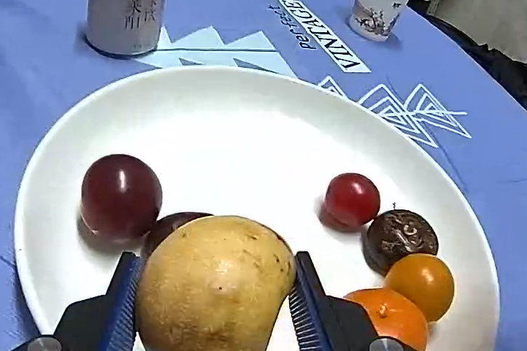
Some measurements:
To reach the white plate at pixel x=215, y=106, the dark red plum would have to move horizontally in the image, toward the right.
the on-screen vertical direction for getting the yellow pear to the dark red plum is up
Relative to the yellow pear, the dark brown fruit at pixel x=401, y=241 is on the right in the image.
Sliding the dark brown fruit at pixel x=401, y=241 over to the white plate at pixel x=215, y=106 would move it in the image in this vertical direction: up.
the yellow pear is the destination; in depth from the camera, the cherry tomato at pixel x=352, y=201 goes closer
